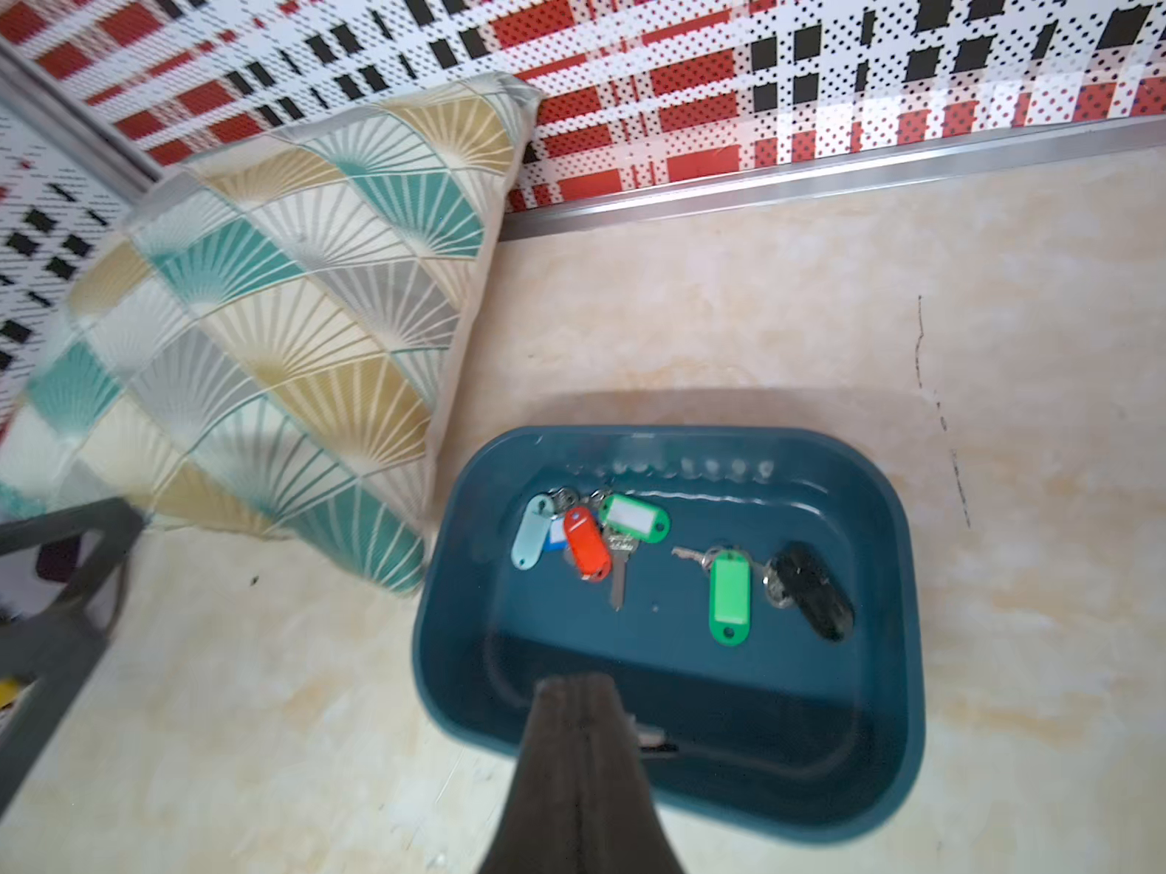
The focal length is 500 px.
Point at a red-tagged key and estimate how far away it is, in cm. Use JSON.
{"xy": [583, 537], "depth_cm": 33.1}
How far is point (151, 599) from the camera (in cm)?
47.0
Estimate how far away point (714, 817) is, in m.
0.20
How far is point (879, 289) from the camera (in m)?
0.34
